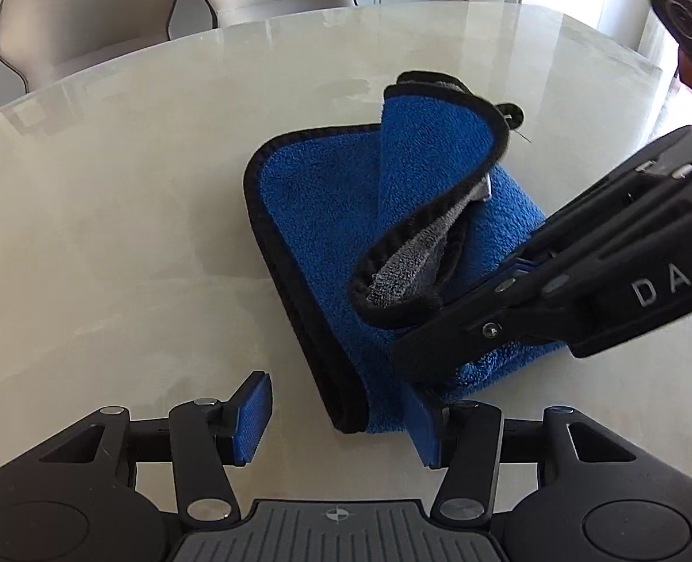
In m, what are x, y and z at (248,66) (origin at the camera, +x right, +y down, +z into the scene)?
(-0.094, -0.211, 0.376)

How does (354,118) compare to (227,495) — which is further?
(354,118)

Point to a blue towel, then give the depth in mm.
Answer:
(328, 217), 229 mm

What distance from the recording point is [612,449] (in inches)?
2.84

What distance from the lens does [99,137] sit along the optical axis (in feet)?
0.995

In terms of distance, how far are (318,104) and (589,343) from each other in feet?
0.957

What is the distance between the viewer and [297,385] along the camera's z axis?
6.94 inches

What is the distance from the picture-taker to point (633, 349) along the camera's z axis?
18.6cm

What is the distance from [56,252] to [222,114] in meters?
0.169

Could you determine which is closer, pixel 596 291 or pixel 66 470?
pixel 66 470

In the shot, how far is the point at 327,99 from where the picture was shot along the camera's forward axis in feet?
1.077

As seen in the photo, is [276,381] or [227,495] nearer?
[227,495]

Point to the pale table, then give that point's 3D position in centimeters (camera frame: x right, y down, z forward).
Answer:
(75, 240), at (-16.8, -2.5, 22.9)

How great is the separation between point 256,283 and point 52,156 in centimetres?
24.5

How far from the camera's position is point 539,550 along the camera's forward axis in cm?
4.8

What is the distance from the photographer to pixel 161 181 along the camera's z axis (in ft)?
0.859

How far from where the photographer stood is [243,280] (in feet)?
0.693

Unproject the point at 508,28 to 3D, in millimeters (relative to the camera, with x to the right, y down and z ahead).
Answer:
(229, -351, 492)

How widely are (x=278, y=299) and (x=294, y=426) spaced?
6.4 cm
